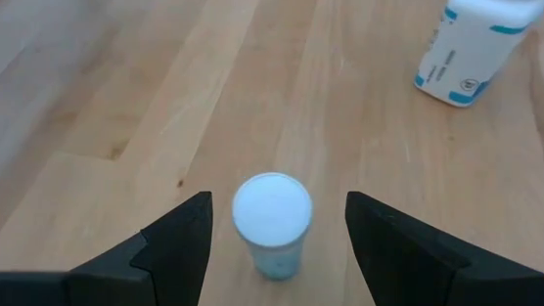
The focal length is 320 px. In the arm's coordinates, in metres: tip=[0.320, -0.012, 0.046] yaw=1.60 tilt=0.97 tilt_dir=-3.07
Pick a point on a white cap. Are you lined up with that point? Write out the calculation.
White cap: pixel (272, 205)
Where the gripper would land if lowered straight down: (277, 208)
Offset right in the picture ≈ -0.001 m
Offset up in the picture ≈ -0.002 m
Picture right, in the arm's axes = (cos(yaw), sin(yaw)) = (cos(1.60), sin(1.60)) = (-0.029, 1.000)
Picture up, in the arm's axes = (-sin(yaw), cos(yaw)) = (-1.000, -0.029)
Move = offset right · picture right + offset up · picture up = -0.001 · (-0.029, 1.000) + (-0.002) · (-1.000, -0.029) = (0.002, -0.001) m
Goal = tip + move = (0.320, -0.012) + (0.002, -0.001) = (0.322, -0.013) m
Length of the move = √(0.002² + (-0.001)²) = 0.002 m
Lined up (within 0.02 m)? 0.002 < 0.02, so yes
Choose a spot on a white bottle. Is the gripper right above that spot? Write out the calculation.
White bottle: pixel (498, 2)
Where the gripper would land if lowered straight down: (277, 208)
Offset right in the picture ≈ 0.105 m
Offset up in the picture ≈ 0.088 m
Picture right, in the arm's axes = (cos(yaw), sin(yaw)) = (cos(1.60), sin(1.60)) = (-0.029, 1.000)
Picture up, in the arm's axes = (-sin(yaw), cos(yaw)) = (-1.000, -0.029)
Move = offset right · picture right + offset up · picture up = 0.105 · (-0.029, 1.000) + 0.088 · (-1.000, -0.029) = (-0.091, 0.102) m
Goal = tip + move = (0.320, -0.012) + (-0.091, 0.102) = (0.229, 0.090) m
Length of the move = √((-0.091)² + 0.102²) = 0.137 m
Lined up (within 0.02 m)? 0.137 ≥ 0.02, so no
